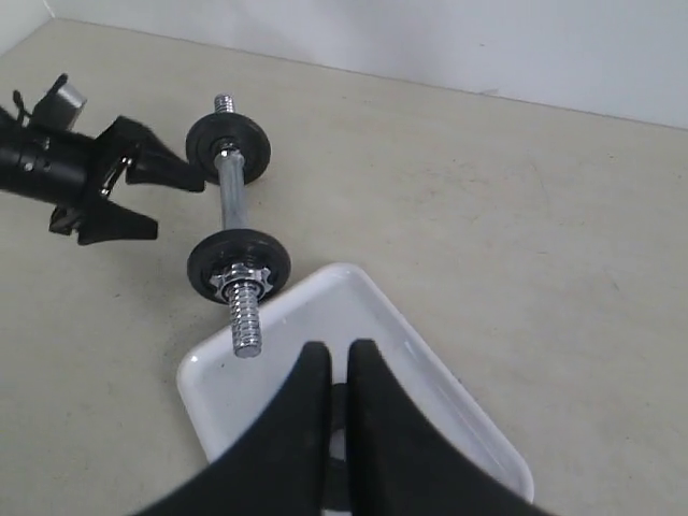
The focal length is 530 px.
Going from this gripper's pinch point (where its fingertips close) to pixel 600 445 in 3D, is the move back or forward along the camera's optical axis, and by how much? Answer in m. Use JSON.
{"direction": "forward", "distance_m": 0.269}

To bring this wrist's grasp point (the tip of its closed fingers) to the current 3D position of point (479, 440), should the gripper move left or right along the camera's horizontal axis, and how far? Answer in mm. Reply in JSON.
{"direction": "right", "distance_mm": 105}

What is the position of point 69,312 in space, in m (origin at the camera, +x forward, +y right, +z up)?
(0.554, -0.283, -0.079)

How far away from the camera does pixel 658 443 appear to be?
0.383 metres

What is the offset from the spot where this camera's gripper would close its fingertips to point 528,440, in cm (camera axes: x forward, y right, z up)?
(28.0, 14.0, -12.1)

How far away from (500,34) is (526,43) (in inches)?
1.15

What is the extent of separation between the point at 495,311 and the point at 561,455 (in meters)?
0.126

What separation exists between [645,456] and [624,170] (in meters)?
0.286

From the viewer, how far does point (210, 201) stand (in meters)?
0.622

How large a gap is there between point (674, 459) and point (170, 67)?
0.791 metres

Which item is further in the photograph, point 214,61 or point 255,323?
point 214,61

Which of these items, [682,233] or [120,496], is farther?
[682,233]

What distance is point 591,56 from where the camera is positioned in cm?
55.0

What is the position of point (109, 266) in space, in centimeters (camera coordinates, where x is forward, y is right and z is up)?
(58.5, -25.5, -3.3)

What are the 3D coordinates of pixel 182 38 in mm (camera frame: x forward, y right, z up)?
(867, -259, 321)

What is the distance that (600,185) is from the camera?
0.537m

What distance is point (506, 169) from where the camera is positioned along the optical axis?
572mm

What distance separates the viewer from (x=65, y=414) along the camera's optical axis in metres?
0.481

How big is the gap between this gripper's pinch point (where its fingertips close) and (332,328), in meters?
0.371

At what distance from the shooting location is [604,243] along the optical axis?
49.4cm

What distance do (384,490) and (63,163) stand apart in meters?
0.401

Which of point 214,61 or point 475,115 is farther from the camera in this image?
point 214,61

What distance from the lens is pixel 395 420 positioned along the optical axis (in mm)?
83

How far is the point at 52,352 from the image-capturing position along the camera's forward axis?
0.526 m

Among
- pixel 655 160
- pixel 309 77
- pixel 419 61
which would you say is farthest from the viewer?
pixel 309 77

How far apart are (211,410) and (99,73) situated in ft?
2.064

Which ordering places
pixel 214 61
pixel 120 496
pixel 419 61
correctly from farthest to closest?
pixel 214 61, pixel 419 61, pixel 120 496
